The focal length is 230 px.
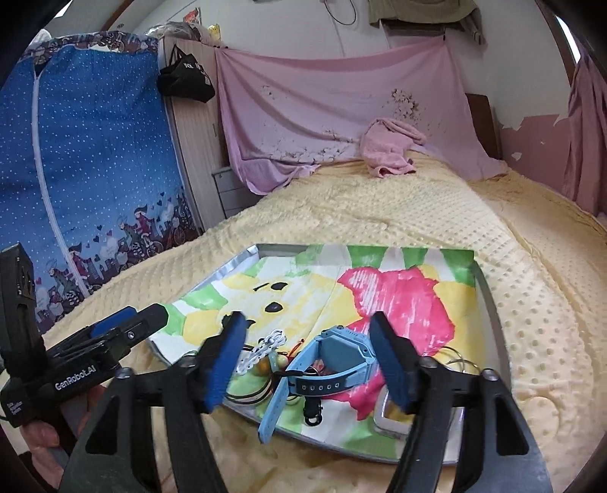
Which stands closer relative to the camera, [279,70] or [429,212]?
[429,212]

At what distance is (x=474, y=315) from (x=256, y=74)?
5.968 feet

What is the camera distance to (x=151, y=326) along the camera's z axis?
0.133m

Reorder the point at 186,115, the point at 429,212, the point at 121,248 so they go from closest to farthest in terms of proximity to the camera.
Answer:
the point at 429,212, the point at 121,248, the point at 186,115

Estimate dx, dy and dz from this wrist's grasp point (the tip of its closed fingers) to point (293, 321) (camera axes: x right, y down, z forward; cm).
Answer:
(-1.5, 3.8, 12.9)

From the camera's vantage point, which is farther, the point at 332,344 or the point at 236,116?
the point at 236,116

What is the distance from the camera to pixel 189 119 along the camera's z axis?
112.7cm

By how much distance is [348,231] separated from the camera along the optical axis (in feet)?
1.478

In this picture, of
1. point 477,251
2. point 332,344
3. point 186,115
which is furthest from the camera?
point 186,115

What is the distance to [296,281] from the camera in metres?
0.328

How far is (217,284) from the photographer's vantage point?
0.326m

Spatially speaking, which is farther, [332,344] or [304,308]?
[304,308]

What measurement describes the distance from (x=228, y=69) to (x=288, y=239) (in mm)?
1661

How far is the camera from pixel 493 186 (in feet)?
2.582

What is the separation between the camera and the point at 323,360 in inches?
7.16

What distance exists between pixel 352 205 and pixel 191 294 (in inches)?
18.85

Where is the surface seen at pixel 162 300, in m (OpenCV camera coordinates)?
(-0.228, 0.072, 0.320)

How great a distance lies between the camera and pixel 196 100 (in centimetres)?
113.9

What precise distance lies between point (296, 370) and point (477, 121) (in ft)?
5.680

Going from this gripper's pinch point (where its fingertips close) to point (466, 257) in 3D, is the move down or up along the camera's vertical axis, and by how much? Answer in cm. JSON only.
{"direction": "up", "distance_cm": 3.5}

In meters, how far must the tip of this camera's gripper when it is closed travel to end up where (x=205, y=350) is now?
0.063

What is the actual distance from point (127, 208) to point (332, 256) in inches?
36.68

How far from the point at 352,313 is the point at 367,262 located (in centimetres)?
8.6

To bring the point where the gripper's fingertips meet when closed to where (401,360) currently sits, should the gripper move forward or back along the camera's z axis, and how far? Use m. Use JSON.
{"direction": "back", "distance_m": 0.055}

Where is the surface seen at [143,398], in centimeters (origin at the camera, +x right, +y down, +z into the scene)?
(-5.7, 5.0, 5.6)

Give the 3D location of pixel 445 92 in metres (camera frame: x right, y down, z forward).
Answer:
(0.911, -1.060, 1.025)

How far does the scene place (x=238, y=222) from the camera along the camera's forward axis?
1.887ft
